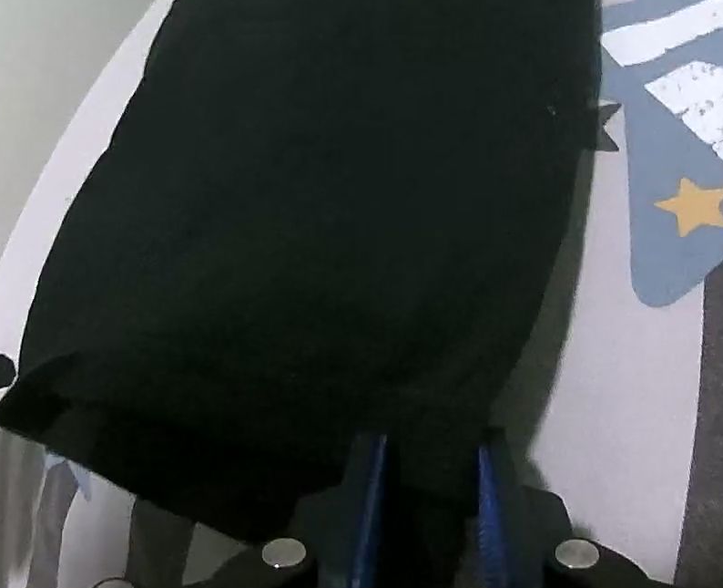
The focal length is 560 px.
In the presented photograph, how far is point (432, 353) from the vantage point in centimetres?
15.0

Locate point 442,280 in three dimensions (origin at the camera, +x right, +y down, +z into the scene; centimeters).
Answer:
(2.2, -0.4, 15.6)

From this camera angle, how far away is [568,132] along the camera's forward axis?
162 millimetres

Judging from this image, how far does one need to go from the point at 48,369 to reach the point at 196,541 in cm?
9.6

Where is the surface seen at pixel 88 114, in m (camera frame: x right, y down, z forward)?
(-0.272, -0.174, 0.489)

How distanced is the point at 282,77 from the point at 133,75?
29.1cm

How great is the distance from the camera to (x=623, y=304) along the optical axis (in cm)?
13.8

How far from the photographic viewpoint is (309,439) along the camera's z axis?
0.153 metres

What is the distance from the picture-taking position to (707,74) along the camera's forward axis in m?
0.150

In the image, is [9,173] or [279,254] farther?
[9,173]

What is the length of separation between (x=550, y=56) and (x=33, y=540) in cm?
34.5

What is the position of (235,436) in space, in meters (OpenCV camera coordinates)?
(-0.039, 0.042, 0.164)

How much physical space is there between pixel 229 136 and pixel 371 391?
0.150 m

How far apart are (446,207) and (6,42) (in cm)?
200.0

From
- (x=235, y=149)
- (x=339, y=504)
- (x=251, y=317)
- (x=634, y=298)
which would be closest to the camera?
(x=339, y=504)

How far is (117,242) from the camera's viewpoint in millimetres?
265

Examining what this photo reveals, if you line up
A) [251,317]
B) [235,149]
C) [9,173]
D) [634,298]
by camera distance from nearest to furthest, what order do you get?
[634,298] < [251,317] < [235,149] < [9,173]

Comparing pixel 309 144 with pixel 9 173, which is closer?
pixel 309 144

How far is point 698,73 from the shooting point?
0.499 ft

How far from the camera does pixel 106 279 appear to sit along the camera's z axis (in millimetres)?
256

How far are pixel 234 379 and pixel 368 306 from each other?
1.86 inches

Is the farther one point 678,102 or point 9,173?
point 9,173

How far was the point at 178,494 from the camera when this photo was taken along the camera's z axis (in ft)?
0.596
